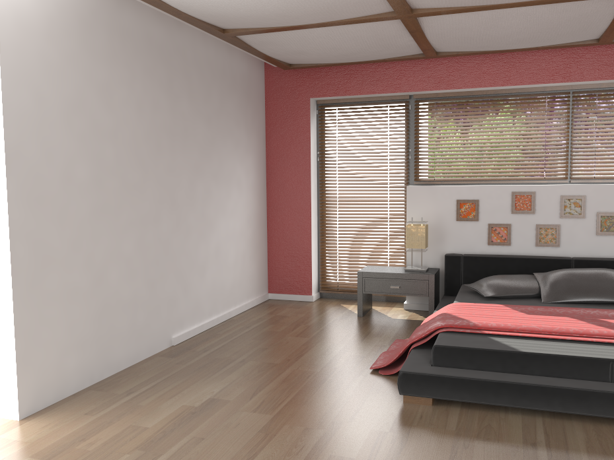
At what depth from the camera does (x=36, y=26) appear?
3.18m

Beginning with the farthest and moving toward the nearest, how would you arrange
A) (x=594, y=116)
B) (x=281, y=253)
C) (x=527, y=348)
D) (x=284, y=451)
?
(x=281, y=253), (x=594, y=116), (x=527, y=348), (x=284, y=451)

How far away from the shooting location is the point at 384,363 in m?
3.84

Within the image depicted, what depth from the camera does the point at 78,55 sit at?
11.5ft

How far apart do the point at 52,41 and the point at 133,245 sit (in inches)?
55.1

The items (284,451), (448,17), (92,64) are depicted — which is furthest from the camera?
(448,17)

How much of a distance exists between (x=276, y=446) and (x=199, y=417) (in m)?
0.56

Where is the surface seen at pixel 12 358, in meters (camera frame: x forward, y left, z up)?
(3.08, 1.55, -0.68)

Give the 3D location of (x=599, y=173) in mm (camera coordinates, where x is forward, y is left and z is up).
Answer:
(5322, -2646, 509)

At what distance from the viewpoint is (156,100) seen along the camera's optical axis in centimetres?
427

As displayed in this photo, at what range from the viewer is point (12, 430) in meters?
2.98

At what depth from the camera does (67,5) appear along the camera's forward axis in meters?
3.40

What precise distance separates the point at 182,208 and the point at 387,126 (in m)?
2.43

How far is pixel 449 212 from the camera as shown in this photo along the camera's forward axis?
5.51m

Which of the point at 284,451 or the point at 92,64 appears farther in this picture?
the point at 92,64

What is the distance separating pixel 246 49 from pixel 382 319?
2.64m

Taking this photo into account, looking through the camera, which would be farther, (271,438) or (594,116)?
(594,116)

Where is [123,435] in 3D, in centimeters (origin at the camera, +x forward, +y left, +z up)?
(290, 91, -102)

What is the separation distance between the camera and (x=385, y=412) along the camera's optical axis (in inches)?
125

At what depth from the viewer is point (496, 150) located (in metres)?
5.65

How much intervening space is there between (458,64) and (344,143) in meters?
1.36

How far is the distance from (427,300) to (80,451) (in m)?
3.68
